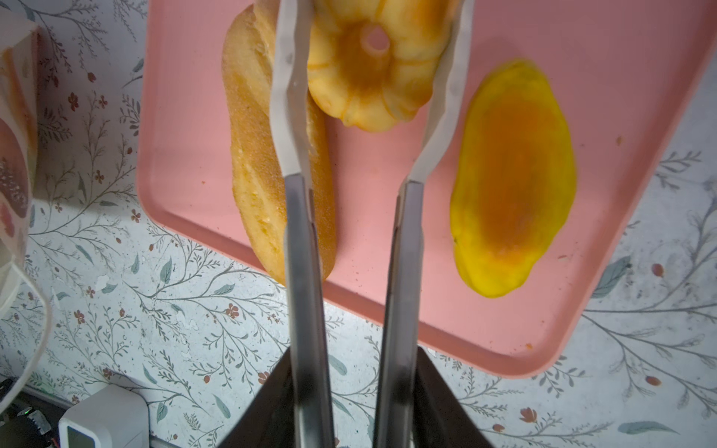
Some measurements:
Prompt: For 'the gripper does not have the long loaf on its ___ side' to be inaccurate in the camera view, which word goes in the blank, right or left? Answer in JSON.
Response: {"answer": "left"}

Prompt: If the yellow roll and the long loaf were accidentally swapped, on which side of the yellow roll would the long loaf then be, left or right? Answer in JSON.
Response: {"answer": "right"}

Prompt: Going by the picture, should the yellow roll be shifted right or left to make it less off-centre? Answer in JSON.
Response: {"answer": "left"}

